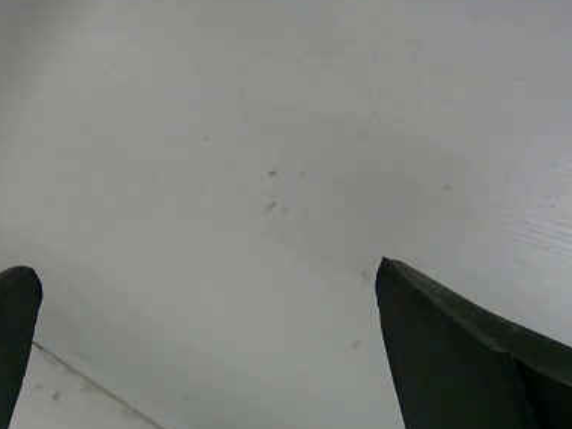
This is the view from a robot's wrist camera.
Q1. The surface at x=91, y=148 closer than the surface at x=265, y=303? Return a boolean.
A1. false

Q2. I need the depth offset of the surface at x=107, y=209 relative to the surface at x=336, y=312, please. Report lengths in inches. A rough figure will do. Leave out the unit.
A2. 3

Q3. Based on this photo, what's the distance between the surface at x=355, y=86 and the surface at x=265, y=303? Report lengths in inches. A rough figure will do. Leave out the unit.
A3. 7

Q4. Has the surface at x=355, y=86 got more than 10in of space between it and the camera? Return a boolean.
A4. true

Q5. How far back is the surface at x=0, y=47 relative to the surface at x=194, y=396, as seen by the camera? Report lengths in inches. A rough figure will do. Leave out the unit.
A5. 7

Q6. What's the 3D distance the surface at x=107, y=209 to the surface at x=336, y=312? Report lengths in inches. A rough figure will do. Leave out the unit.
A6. 9

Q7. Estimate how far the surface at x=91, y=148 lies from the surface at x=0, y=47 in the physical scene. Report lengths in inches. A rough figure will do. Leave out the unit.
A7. 8

